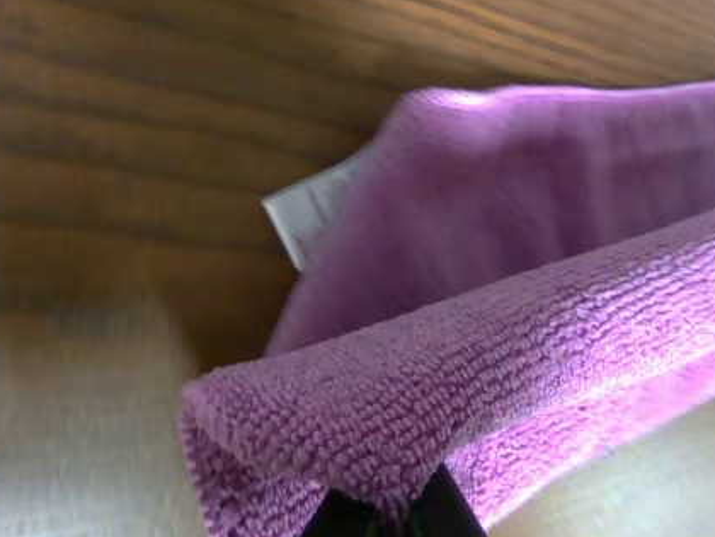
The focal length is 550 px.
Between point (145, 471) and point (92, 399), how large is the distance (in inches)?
0.85

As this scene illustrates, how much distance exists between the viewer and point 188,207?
13.4 cm

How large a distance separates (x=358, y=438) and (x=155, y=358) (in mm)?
71

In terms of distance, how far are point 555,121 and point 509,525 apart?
141 mm

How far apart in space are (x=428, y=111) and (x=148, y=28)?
7.4cm

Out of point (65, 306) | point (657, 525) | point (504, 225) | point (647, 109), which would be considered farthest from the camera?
point (657, 525)

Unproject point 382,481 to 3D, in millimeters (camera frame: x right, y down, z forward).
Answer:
(3, 29, 74)

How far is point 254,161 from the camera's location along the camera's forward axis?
0.141m

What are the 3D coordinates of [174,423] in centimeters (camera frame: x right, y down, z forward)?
(-4.4, 3.7, 13.6)

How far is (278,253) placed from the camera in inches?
5.72

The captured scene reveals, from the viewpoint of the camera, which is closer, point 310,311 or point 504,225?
point 310,311

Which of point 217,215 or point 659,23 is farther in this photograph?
point 659,23

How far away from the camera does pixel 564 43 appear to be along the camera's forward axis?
18.9cm

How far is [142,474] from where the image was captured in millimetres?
133

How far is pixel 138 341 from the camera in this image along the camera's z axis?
0.131 m

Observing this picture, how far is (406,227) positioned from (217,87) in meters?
0.061

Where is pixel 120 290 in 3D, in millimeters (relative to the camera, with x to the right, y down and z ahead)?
(-54, 5, 128)

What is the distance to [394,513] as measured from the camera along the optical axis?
0.071 meters

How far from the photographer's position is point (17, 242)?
0.118m

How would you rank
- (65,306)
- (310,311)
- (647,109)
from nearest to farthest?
(65,306)
(310,311)
(647,109)

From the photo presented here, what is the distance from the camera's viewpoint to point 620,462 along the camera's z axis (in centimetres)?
22.0

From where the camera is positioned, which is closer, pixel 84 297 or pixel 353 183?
pixel 84 297

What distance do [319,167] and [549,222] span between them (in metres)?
0.079
